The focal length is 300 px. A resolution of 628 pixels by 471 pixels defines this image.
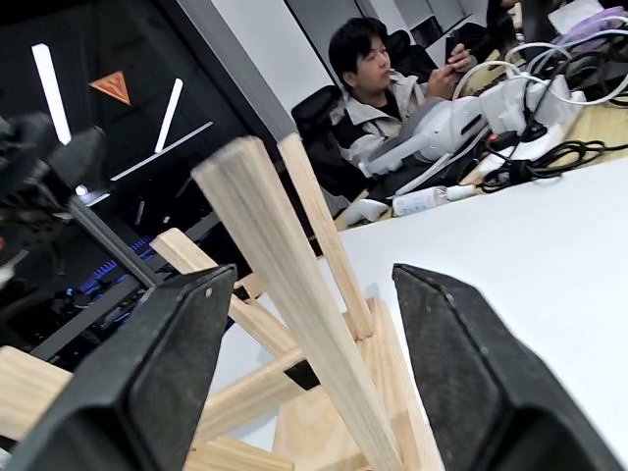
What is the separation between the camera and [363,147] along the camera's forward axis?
111.1 cm

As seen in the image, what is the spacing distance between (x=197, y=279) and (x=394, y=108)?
1.320 metres

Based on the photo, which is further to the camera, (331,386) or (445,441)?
(331,386)

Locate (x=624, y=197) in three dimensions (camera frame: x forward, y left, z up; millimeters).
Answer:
(289, -306, 54)

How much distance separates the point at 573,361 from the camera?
0.205 m

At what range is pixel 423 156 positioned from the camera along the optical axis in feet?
2.027

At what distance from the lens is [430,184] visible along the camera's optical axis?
0.583m

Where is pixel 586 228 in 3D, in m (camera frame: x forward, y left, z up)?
(0.290, -0.267, 0.024)

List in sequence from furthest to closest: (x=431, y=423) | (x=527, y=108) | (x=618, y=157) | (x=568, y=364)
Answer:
1. (x=527, y=108)
2. (x=618, y=157)
3. (x=568, y=364)
4. (x=431, y=423)

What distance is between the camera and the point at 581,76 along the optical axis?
1.717 ft

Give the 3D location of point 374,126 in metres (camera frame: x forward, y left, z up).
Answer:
(1.158, -0.235, 0.492)

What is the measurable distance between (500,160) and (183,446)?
1.818 ft

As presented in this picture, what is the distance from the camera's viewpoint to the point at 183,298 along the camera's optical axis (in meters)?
0.069

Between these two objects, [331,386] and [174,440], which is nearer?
[174,440]

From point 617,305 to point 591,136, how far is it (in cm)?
34.0

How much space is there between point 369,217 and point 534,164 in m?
0.326

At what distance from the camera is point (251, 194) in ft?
0.224

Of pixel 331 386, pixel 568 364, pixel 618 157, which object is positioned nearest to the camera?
pixel 331 386

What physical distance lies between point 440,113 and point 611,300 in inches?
19.15

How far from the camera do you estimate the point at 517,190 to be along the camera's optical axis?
1.357 ft

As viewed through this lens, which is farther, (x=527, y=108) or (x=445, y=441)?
(x=527, y=108)

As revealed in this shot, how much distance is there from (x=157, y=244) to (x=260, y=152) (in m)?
0.172

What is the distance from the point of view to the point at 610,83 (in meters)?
0.472
